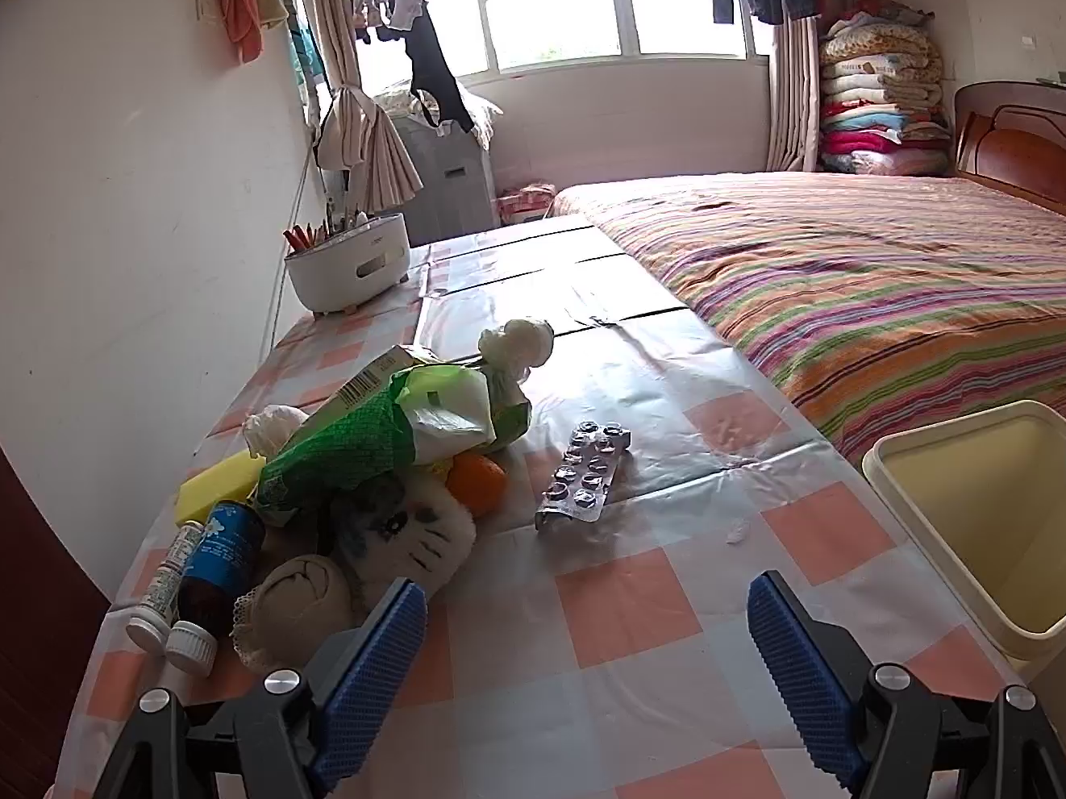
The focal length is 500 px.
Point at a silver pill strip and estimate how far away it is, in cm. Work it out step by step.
Position in the image: (584, 484)
Edges: (556, 468), (609, 490)
Size in pixels = √((609 - 556)² + (490 - 468)²) = 57 px
Actual size ≈ 3.2 cm
Depth = focal length × actual size / size in pixels = 500 × 3.2 / 57 = 28.1 cm
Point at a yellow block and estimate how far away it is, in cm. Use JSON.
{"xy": [217, 484], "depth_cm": 30.4}
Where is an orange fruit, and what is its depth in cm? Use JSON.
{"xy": [476, 482], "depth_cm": 26.2}
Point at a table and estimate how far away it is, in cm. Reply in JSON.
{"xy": [506, 705], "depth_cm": 18.6}
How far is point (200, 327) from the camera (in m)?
0.695
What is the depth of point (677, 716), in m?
0.173
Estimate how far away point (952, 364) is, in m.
0.385
